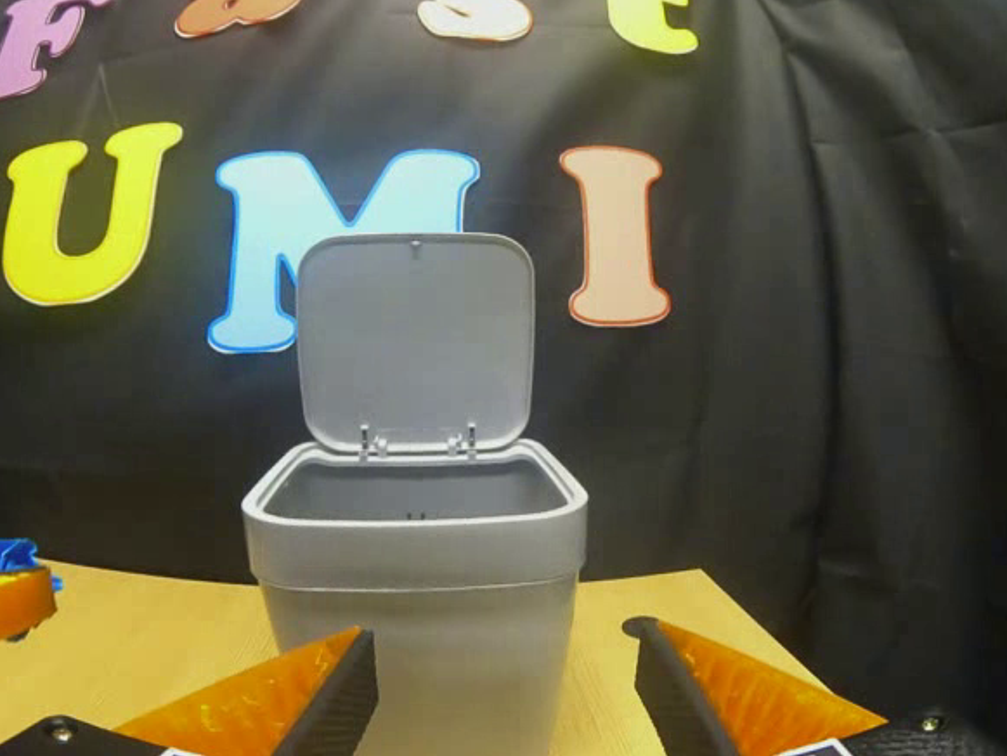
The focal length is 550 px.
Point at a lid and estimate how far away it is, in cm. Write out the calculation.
Position in the image: (416, 300)
Edge pixels: (297, 343), (532, 343)
Size in the image = 532 - 297 = 235 px
True size ≈ 19.3 cm
Distance from the camera = focal length * true size / size in the image = 550 * 19.3 / 235 = 45.2 cm
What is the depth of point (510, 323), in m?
0.450
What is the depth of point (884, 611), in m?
0.657
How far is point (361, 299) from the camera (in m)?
0.420
